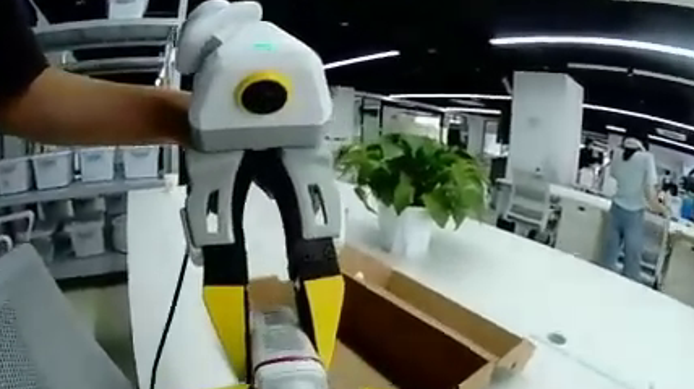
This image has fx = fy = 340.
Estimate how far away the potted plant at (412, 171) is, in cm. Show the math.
Actual size: about 24.1 cm
Endpoints: (391, 135), (445, 226)
Size in the image = sqrt((445 - 391)^2 + (226 - 135)^2) = 106 px
Depth = focal length * actual size / size in the image = 340 * 24.1 / 106 = 77.3 cm
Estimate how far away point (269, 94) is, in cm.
15.6
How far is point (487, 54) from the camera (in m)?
4.35
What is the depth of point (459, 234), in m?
1.04
